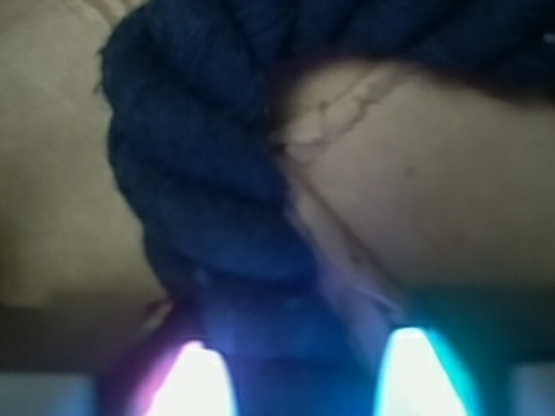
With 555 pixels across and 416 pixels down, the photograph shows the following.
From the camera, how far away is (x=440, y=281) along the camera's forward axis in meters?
0.079

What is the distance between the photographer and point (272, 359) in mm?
74

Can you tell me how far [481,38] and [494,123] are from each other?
1.6cm

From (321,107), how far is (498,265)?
33 millimetres

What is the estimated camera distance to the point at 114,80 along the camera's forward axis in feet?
0.224

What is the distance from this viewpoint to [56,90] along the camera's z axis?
79 millimetres

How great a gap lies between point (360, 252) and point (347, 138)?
0.016 m

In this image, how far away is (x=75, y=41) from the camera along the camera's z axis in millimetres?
78

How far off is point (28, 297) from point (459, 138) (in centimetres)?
6.5

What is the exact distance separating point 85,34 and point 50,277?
0.035 m

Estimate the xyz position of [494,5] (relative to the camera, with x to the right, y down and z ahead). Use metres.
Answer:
(0.025, -0.023, 0.062)

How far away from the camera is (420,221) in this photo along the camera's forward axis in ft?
0.259

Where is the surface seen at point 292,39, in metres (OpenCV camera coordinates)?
(0.002, -0.021, 0.067)

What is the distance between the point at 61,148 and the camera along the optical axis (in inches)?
3.14

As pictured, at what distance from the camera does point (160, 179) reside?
0.230 feet

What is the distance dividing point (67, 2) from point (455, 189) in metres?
0.061

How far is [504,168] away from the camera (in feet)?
0.253

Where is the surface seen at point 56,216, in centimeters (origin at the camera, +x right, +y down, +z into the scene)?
(-3.2, 0.1, 8.1)
